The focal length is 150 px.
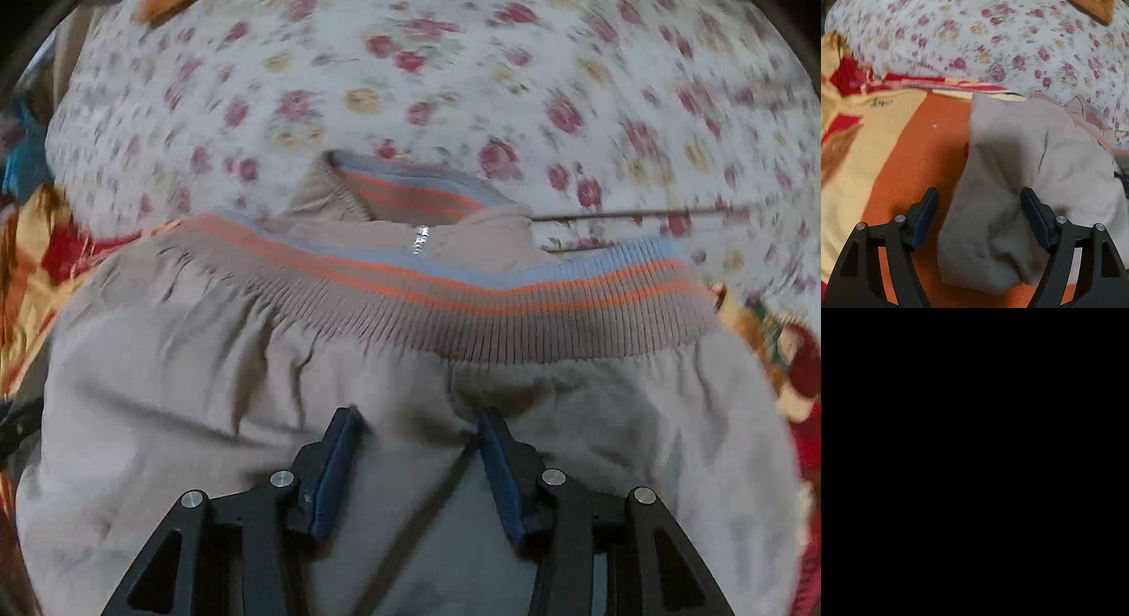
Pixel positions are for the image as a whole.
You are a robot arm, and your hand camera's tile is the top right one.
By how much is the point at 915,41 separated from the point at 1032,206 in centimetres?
33.5

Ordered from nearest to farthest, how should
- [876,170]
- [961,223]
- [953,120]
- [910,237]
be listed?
[910,237]
[961,223]
[876,170]
[953,120]

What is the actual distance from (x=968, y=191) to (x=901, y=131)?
116 mm

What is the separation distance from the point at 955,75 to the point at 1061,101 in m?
0.224

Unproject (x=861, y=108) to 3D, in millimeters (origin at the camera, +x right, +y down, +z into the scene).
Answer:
(-200, -81, 191)

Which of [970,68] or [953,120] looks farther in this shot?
[970,68]

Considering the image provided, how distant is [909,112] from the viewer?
7.47 inches

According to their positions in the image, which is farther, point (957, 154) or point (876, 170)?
point (957, 154)

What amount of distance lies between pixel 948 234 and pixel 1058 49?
1.163 ft

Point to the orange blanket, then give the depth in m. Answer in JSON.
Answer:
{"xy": [915, 151], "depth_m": 0.149}

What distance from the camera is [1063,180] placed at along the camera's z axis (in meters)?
0.123

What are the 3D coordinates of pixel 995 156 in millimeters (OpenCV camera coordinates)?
(19, 2, 134)

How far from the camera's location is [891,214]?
0.338ft

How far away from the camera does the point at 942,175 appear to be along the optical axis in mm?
139

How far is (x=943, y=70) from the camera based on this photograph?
0.810 feet

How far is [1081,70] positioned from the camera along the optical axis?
219 millimetres

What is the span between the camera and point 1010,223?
0.332ft

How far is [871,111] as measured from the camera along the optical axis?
18.2 centimetres
